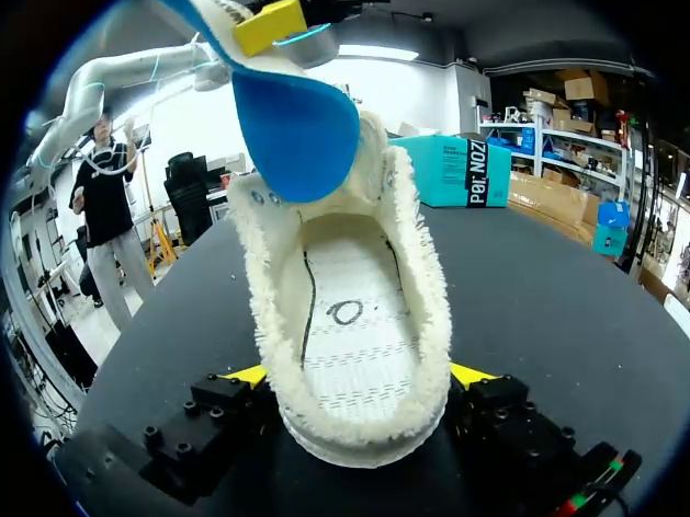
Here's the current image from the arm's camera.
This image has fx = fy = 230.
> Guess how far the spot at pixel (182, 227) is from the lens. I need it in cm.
165.9 centimetres
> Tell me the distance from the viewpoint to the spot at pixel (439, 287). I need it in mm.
84 millimetres
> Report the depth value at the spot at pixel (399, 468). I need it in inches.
2.5 inches
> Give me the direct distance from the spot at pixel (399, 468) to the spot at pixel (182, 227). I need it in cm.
219.5 centimetres
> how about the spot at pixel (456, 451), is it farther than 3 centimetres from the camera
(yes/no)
yes
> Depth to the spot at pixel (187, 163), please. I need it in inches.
60.1 inches
